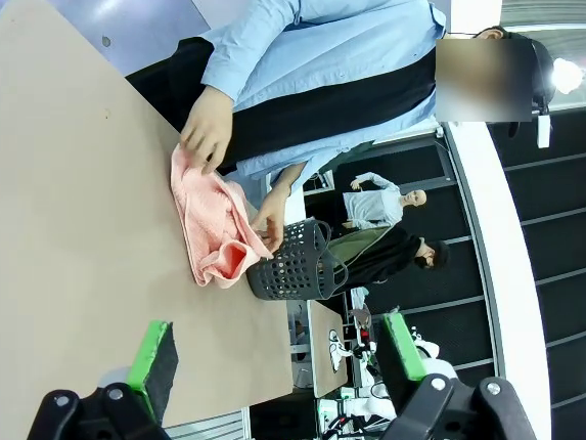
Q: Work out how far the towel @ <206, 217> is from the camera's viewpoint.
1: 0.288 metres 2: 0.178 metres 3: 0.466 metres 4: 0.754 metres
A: 4
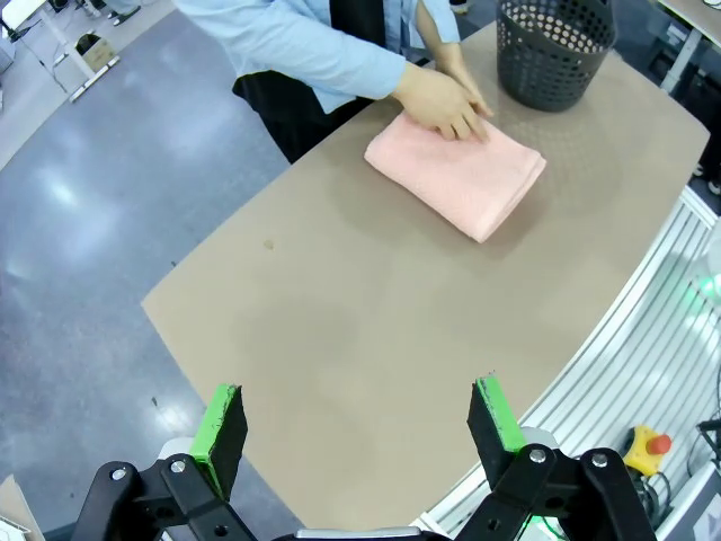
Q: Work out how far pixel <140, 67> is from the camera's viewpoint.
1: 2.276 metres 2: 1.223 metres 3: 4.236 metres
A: 1
